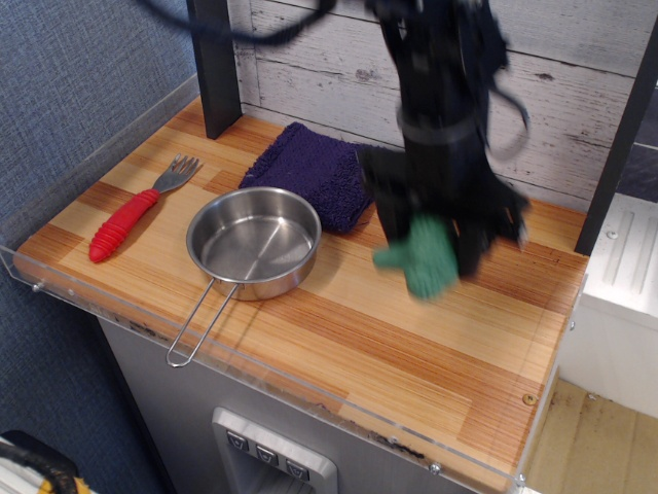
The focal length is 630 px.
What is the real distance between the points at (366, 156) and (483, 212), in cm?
7.6
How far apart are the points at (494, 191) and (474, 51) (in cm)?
9.0
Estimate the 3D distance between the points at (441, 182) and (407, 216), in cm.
6.2
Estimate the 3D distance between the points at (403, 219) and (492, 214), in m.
0.065
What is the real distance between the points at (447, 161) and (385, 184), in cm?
5.9
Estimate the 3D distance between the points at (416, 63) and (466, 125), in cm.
4.1
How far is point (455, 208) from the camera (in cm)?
35.6
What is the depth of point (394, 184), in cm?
36.8
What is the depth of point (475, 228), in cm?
34.2
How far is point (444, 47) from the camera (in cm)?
29.1
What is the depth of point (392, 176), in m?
0.356
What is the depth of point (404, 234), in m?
0.399
